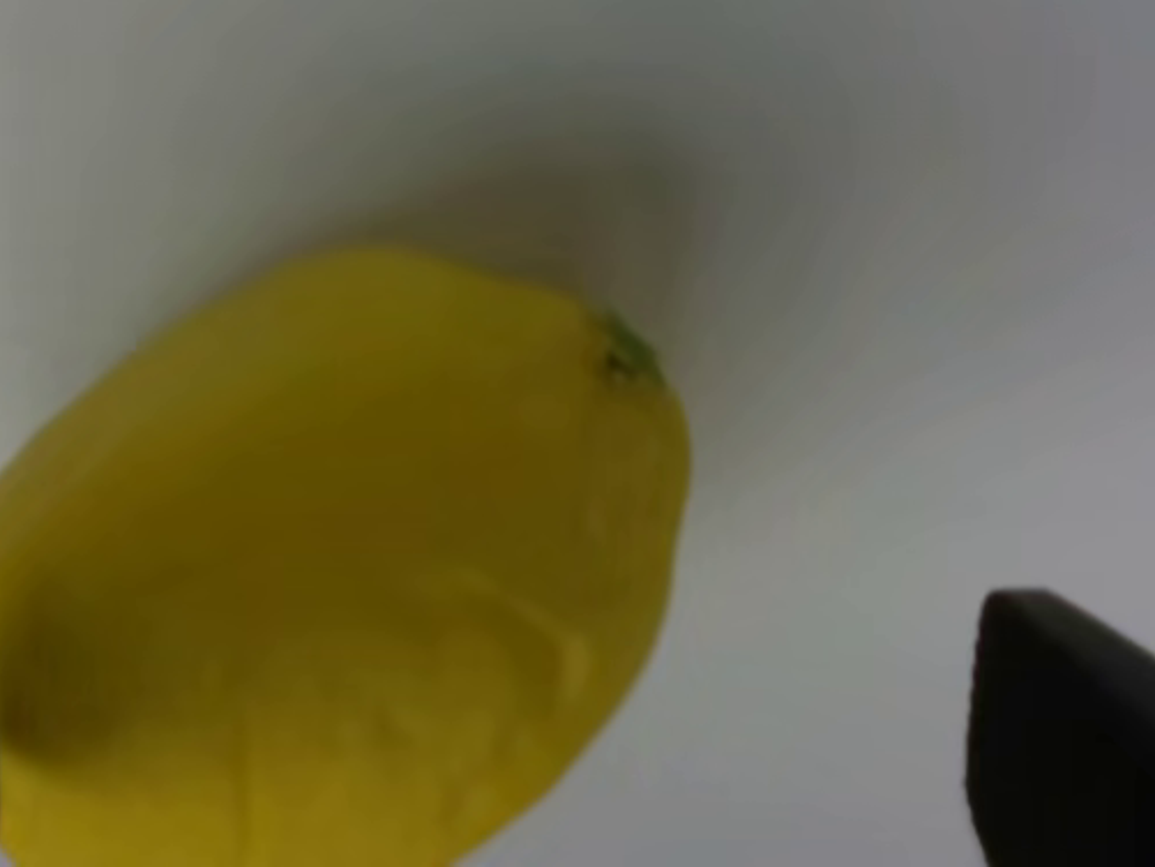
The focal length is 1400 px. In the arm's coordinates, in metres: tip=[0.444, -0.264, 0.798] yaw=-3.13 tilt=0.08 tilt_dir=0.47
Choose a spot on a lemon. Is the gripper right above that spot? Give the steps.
Lemon: pixel (316, 589)
Going straight down, the gripper lands at: (465, 656)
Gap right in the picture ≈ -0.013 m
Gap up in the picture ≈ 0.005 m
Picture right, in the arm's axes = (cos(yaw), sin(yaw)) = (cos(-3.13), sin(-3.13)) = (-1.000, -0.012)
Picture up, in the arm's axes = (-sin(yaw), cos(yaw)) = (0.012, -1.000)
Move = gap right × picture right + gap up × picture up = -0.013 × (-1.000, -0.012) + 0.005 × (0.012, -1.000) = (0.013, -0.005) m
New position = tip + move = (0.444, -0.264) + (0.013, -0.005) = (0.457, -0.269) m
Distance to move = √(0.013² + (-0.005)²) = 0.014 m
Lined up (within 0.02 m)? 0.014 < 0.02, so yes
